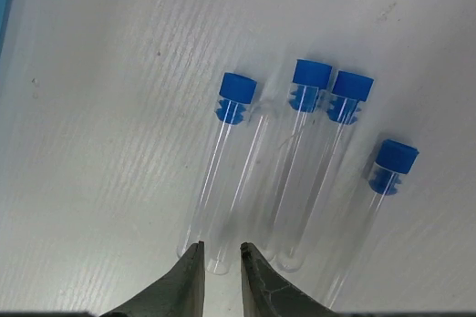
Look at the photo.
The blue-capped tube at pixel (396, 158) doesn't move. Which direction in the frame, up or down, does the blue ribbed lid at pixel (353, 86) have to travel to reach it? Answer: Down.
With the gripper camera fixed, should the blue ribbed lid be shifted right or left to centre it horizontally? Answer: Left.
Does the blue-capped tube have to move left or right to be centred horizontally in the picture? Answer: Left.
